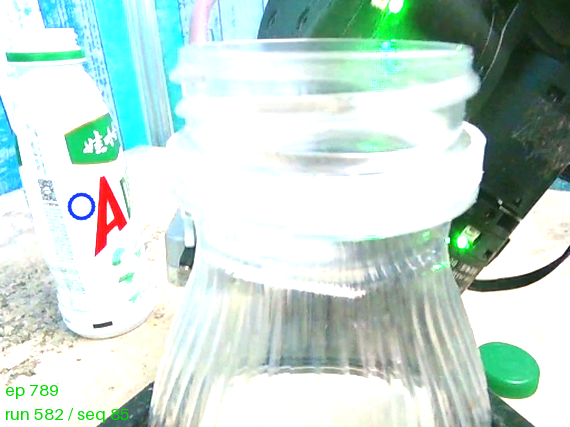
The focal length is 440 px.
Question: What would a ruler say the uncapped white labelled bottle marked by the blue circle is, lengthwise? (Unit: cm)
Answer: 19.7

